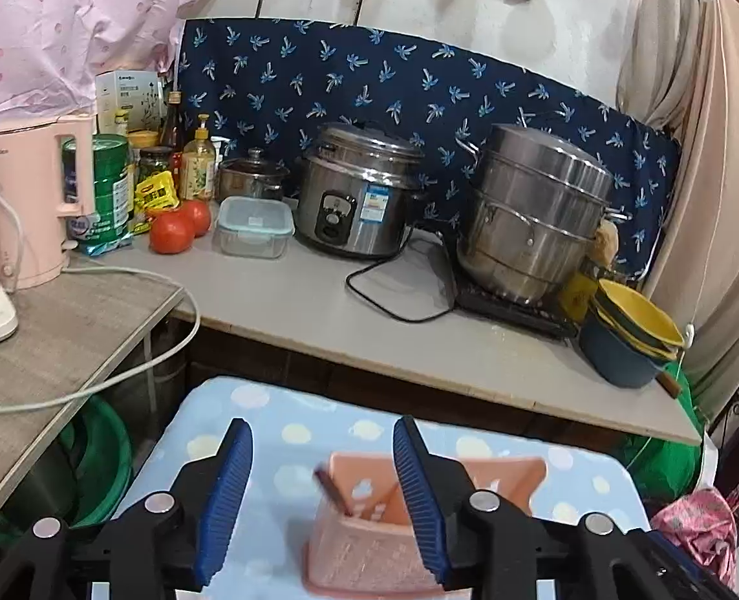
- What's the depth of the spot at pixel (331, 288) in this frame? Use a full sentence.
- The z-distance from the camera to the spot at pixel (331, 288) is 0.707 metres.
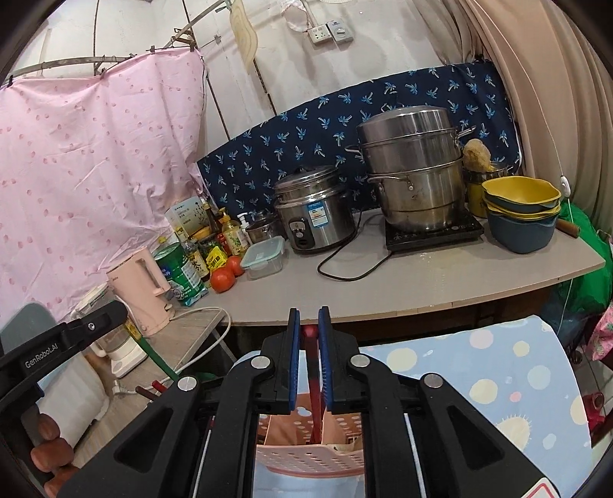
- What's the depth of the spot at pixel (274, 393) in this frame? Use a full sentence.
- The z-distance from the camera to the spot at pixel (274, 393) is 0.066 metres.
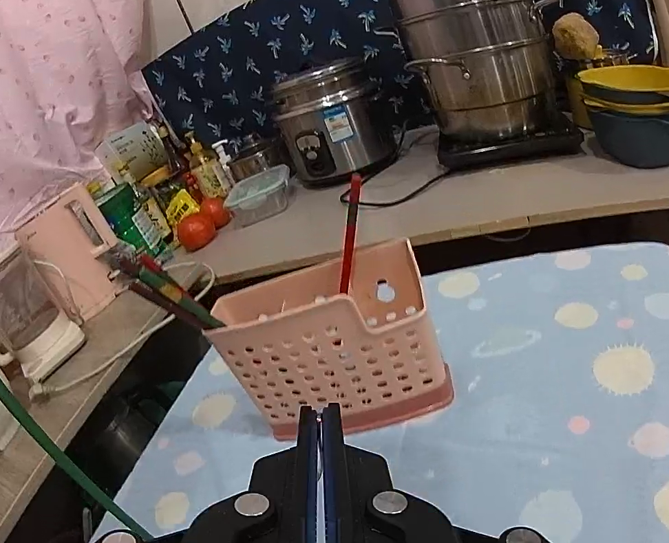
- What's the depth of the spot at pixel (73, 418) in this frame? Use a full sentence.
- The z-distance from the camera to the spot at pixel (73, 418) is 0.461 metres.
